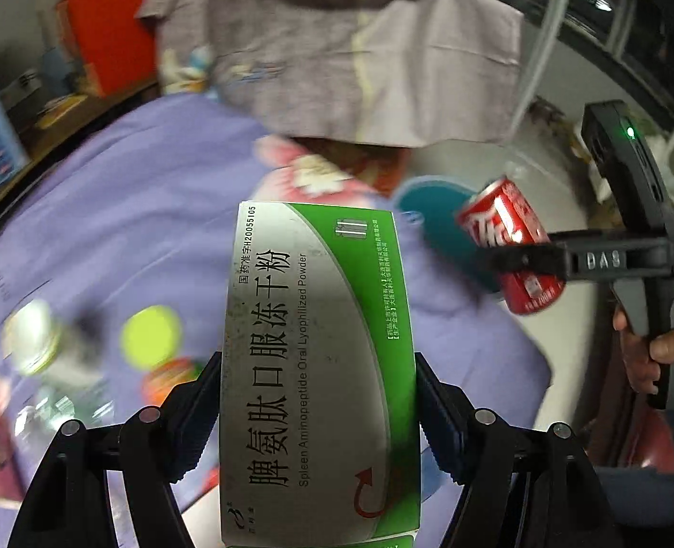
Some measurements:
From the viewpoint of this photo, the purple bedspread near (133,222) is 10.6 inches away.
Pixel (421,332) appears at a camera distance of 9.6 inches.
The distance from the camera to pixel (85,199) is 10.5 inches.
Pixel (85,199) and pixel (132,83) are 17.9 inches apart.
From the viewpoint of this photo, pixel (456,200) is 19.3 inches away.
